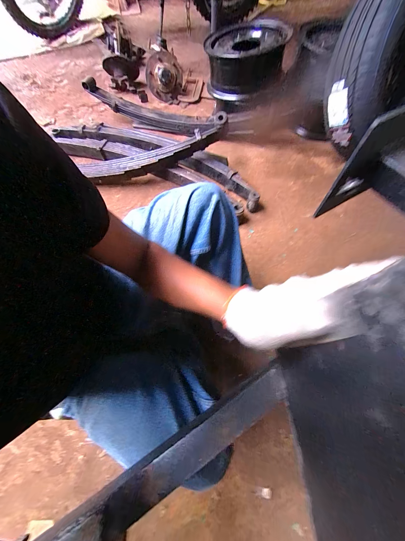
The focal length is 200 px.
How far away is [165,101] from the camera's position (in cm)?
135.7

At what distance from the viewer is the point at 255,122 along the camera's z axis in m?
1.078

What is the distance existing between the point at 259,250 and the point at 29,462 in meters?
1.076

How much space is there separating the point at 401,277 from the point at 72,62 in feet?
8.223

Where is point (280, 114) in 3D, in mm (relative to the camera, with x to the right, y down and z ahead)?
(452, -910, 1170)

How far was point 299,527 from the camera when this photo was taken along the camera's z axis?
532 mm

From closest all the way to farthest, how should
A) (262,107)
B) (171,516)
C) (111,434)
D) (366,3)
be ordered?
1. (111,434)
2. (171,516)
3. (366,3)
4. (262,107)

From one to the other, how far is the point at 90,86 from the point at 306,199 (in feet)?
4.437

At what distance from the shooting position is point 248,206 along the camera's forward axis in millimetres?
926

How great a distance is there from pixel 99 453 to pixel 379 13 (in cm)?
171.0

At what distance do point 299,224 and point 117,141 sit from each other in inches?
41.70

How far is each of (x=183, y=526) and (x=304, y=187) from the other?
131.6 cm

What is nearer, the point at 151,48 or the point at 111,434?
the point at 111,434

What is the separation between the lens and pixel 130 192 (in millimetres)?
1055

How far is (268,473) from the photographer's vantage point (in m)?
0.581

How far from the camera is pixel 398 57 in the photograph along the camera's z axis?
2.313 feet

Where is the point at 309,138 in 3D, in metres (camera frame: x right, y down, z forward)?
(0.620, -0.766, 1.166)

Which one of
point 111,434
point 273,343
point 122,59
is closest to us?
point 273,343

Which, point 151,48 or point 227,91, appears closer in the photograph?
point 227,91

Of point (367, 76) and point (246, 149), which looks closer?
point (367, 76)

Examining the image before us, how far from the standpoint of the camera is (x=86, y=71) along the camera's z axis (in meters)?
1.579

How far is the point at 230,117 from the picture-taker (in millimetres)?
1088

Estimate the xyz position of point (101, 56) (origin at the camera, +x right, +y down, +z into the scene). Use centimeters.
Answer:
(-78.7, -165.9, 155.9)
